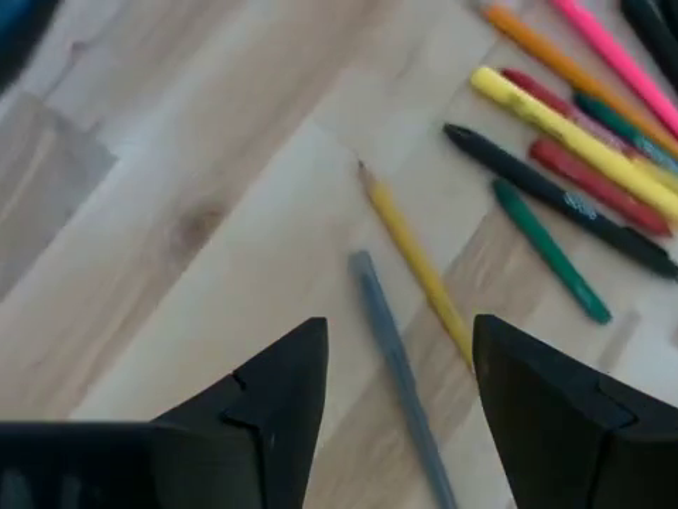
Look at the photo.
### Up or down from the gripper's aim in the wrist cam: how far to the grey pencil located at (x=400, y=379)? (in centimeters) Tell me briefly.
A correction of 6.0 cm down.

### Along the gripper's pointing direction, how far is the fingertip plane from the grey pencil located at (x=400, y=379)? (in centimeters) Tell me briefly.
7.1 cm forward.

